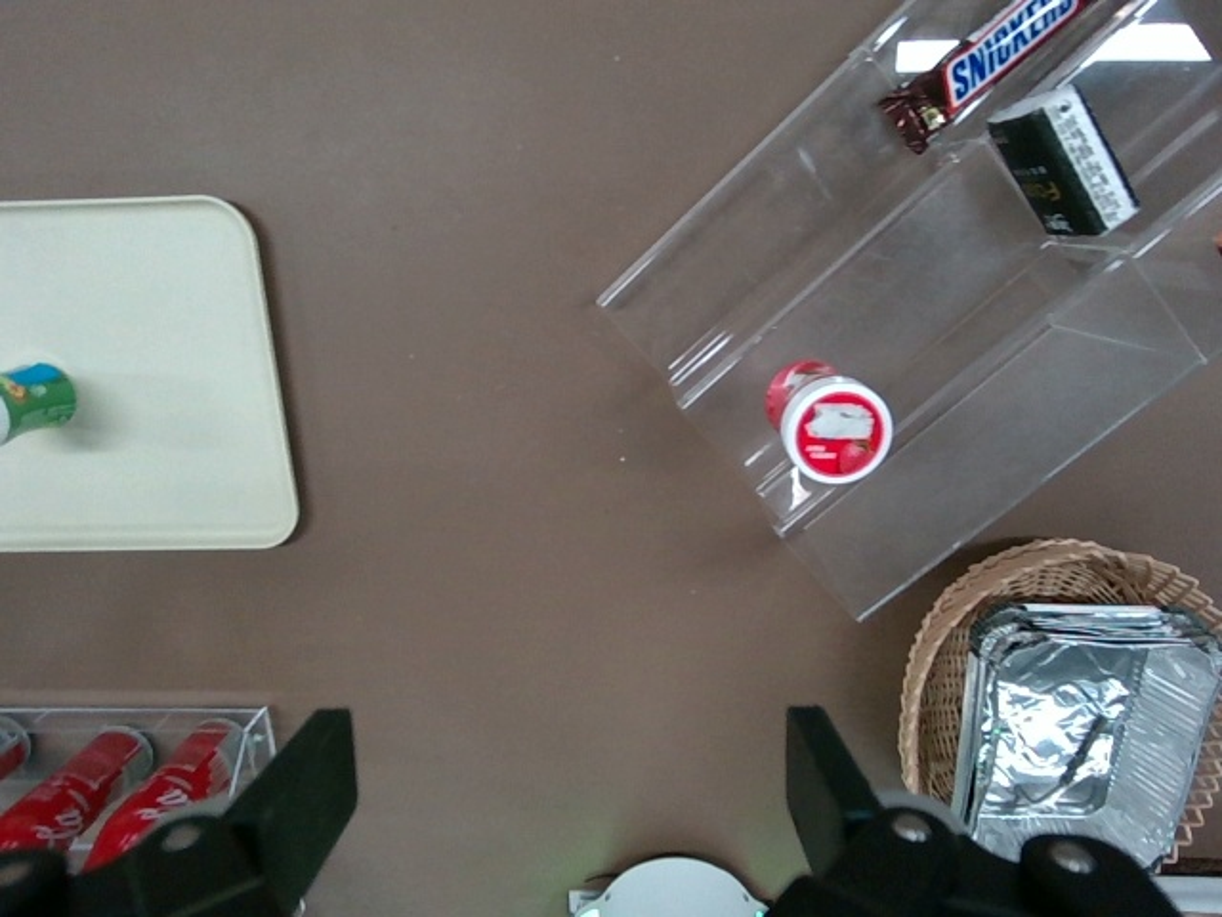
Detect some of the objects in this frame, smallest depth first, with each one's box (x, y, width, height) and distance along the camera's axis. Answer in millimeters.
1. black box: [989, 86, 149, 149]; 364 mm
2. red and white container: [766, 361, 128, 124]; 376 mm
3. Snickers bar: [878, 0, 216, 153]; 446 mm
4. green can: [0, 363, 76, 80]; 527 mm
5. white plastic tray: [0, 197, 298, 353]; 540 mm
6. red soda can: [0, 726, 153, 126]; 545 mm
7. wicker basket: [899, 541, 323, 321]; 546 mm
8. aluminum foil pan: [953, 606, 269, 261]; 558 mm
9. red soda can: [84, 718, 158, 151]; 569 mm
10. clear plastic tray: [0, 707, 277, 162]; 647 mm

